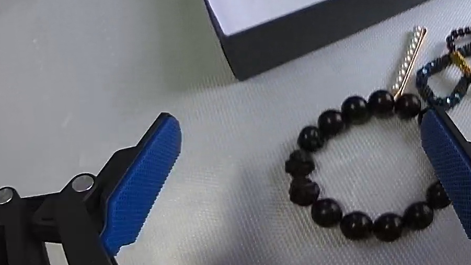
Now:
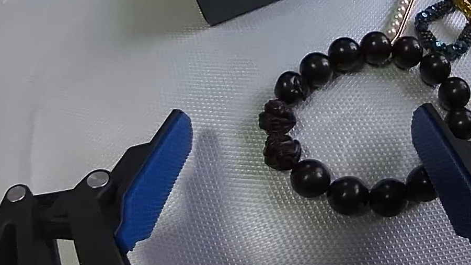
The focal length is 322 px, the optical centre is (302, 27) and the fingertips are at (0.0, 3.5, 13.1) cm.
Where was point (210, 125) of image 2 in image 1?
[243, 169]
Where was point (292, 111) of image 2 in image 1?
[312, 158]
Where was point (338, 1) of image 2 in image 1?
[349, 59]
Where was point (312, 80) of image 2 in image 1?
[328, 132]
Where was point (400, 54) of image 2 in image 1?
[401, 108]
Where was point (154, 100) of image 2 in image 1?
[192, 148]
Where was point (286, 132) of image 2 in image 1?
[307, 175]
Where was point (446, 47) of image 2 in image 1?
[442, 100]
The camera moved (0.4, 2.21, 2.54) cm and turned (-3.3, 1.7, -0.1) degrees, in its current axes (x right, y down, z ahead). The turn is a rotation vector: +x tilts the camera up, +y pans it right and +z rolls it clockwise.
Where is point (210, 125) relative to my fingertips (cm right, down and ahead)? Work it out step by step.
Match in image 1: (243, 169)
Lens distortion: significant, but it mostly cancels in the depth
Corrected for the turn = (243, 169) rotated by (3.3, -1.7, 0.1) degrees = (234, 148)
Shift in x = 234 − 210 = 24 px
Pixels from centre = 234 − 302 = -68 px
Depth = (focal length × move right − pixels from centre × move ahead) ÷ shift = (322 × 0.4 − (-68) × 2.54) ÷ 24 = (128.8 − (-172.72)) ÷ 24 = 301.52 ÷ 24 = 12.6 cm
Right of the camera ≈ -3.8 cm
Down from the camera ≈ 4.1 cm
From the fingertips = (right, down, depth) − fingertips = (-3.8, 4.1, 12.6) − (0.0, 3.5, 13.1) = (-3.8, 0.6, -0.5) cm
Would the fingertips close on that exact spot? maybe
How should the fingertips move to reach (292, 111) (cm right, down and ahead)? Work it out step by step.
Match in image 1: (312, 158)
Lens distortion: too large to triangulate
Estimated depth ≈ 13.2 cm
Right of the camera = (x − centre x) × depth ÷ focal length = (292 − 302) × 13.2 ÷ 322 = -0.4 cm
Down from the camera = (y − centre y) × depth ÷ focal length = (111 − 27) × 13.2 ÷ 322 = 3.4 cm
From the fingertips = (right, down, depth) − fingertips = (-0.4, 3.4, 13.2) − (0.0, 3.5, 13.1) = (-0.4, -0.1, 0.1) cm
Would the fingertips close on that exact spot? yes
